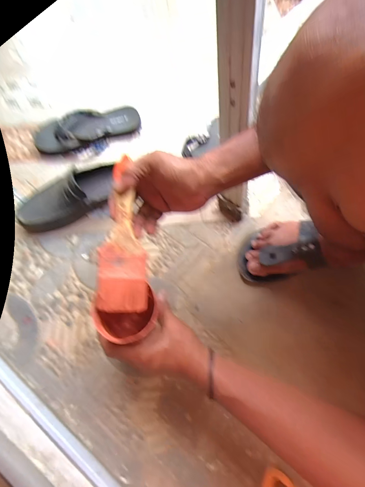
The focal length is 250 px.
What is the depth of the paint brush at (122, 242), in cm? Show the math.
Edges: (122, 156), (122, 313)
True size across the view ≈ 20.5 cm
Apparent size = 313 − 156 = 157 px
Distance from the camera = focal length × true size ÷ apparent size = 250 × 20.5 ÷ 157 = 32.6 cm
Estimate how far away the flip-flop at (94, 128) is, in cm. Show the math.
Edges: (34, 144), (138, 112)
True size across the view ≈ 26.3 cm
Apparent size = √((138 − 34)² + (144 − 112)²) = 109 px
Distance from the camera = focal length × true size ÷ apparent size = 250 × 26.3 ÷ 109 = 60.3 cm
